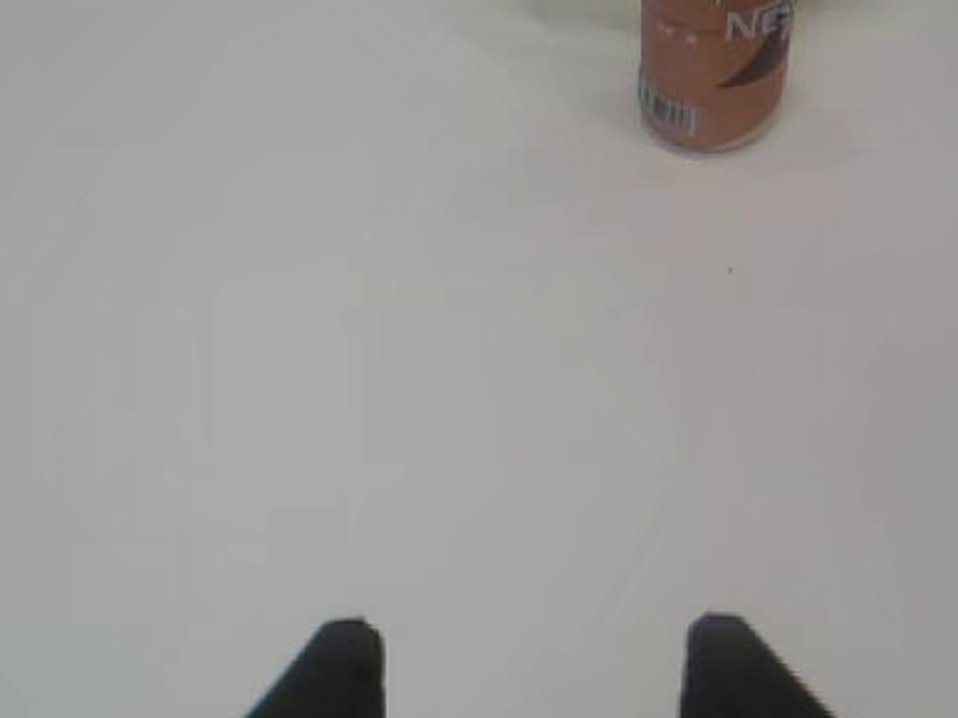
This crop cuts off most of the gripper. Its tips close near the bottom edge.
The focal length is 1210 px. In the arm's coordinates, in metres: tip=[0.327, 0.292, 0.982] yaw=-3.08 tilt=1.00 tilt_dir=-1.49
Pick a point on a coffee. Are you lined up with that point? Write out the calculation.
Coffee: pixel (719, 21)
Spot straight below the gripper: below the image
Offset right in the image ~ 0.063 m
Offset up in the image ~ 0.317 m
Image right, in the arm's axes = (cos(yaw), sin(yaw)) = (cos(-3.08), sin(-3.08)) = (-0.998, -0.062)
Image up, in the arm's axes = (-sin(yaw), cos(yaw)) = (0.062, -0.998)
Move = offset right * image right + offset up * image up = 0.063 * (-0.998, -0.062) + 0.317 * (0.062, -0.998) = (-0.043, -0.320) m
New position = tip + move = (0.327, 0.292) + (-0.043, -0.320) = (0.284, -0.028) m
Length of the move = sqrt((-0.043)**2 + (-0.320)**2) = 0.323 m
Lined up (within 0.02 m)? 0.323 >= 0.02, so no
